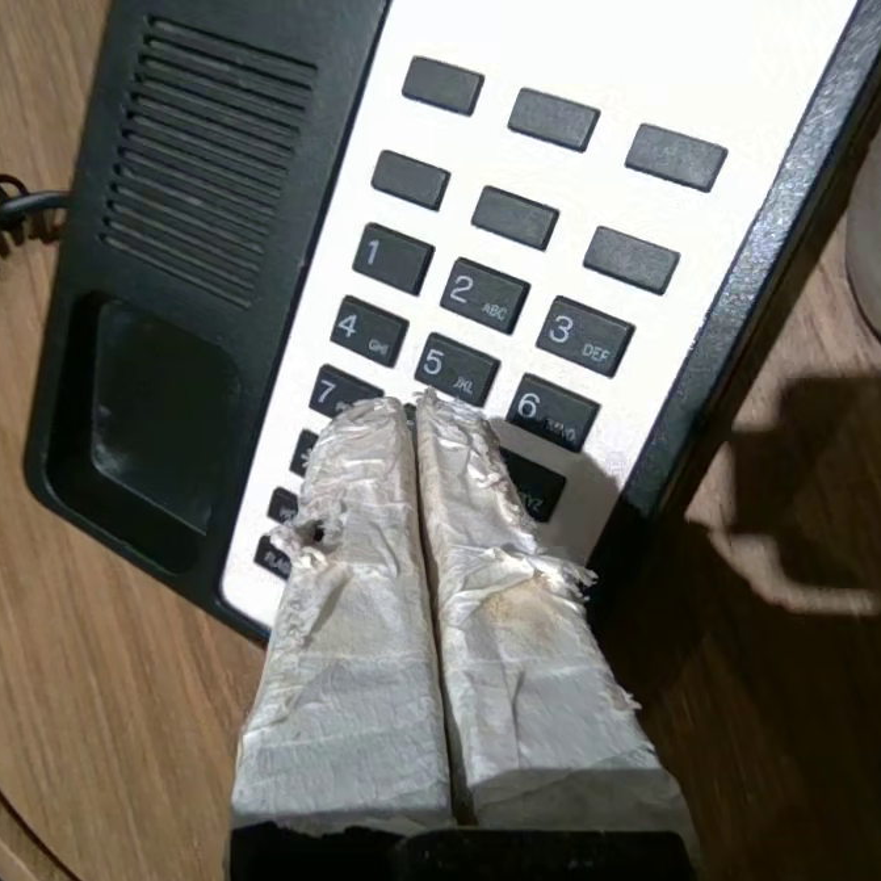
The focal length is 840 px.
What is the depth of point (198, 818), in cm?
24.9
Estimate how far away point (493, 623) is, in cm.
8.3
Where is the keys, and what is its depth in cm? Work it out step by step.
Pixel: (490, 288)
Endpoints: (448, 281), (519, 309)
Size in pixels = √((519 - 448)² + (309 - 281)²) = 76 px
Real size ≈ 1.4 cm
Distance from the camera = focal length · real size / size in pixels = 840 · 1.4 / 76 = 15.5 cm
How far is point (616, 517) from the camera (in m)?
0.149
